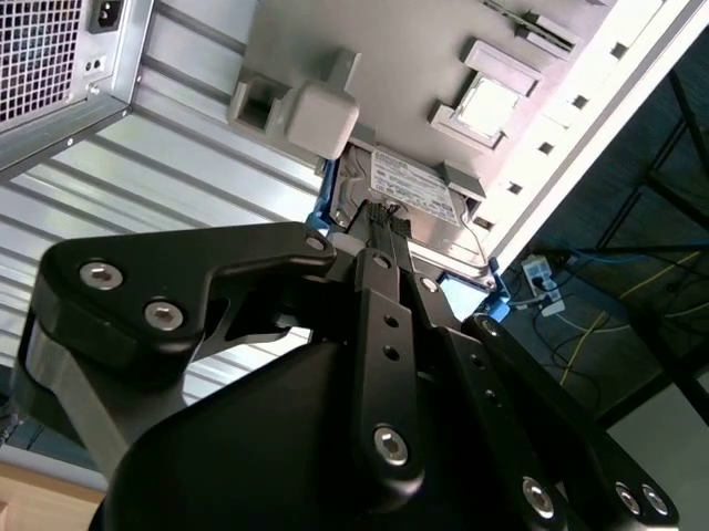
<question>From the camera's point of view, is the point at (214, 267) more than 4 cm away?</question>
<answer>yep</answer>
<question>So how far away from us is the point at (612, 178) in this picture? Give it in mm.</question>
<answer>1137</answer>
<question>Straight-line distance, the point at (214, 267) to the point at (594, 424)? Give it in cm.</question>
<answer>8.9</answer>
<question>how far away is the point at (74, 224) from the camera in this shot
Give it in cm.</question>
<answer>40.1</answer>
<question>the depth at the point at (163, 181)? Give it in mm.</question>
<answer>376</answer>
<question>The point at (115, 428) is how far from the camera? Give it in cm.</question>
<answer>6.3</answer>
